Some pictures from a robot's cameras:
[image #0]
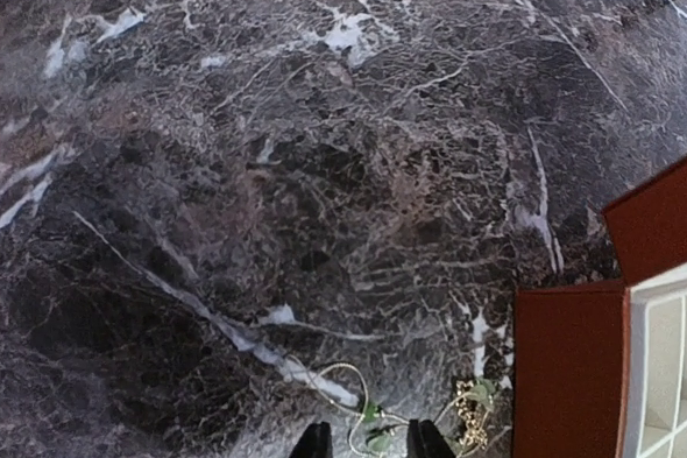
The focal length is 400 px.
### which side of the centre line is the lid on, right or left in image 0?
right

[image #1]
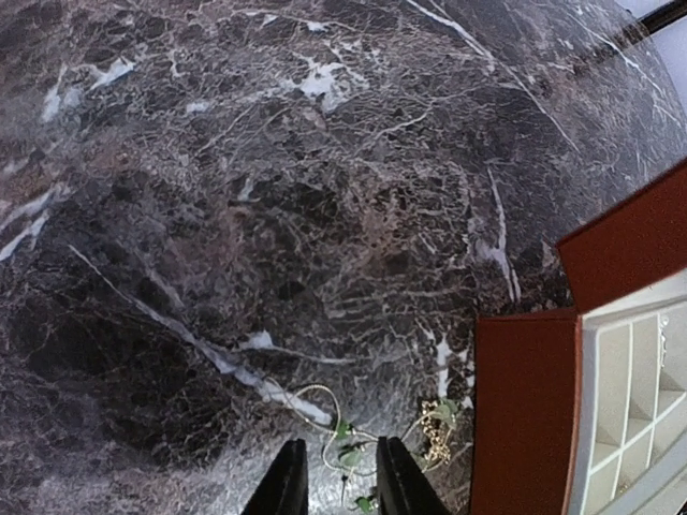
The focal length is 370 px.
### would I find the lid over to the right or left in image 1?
right

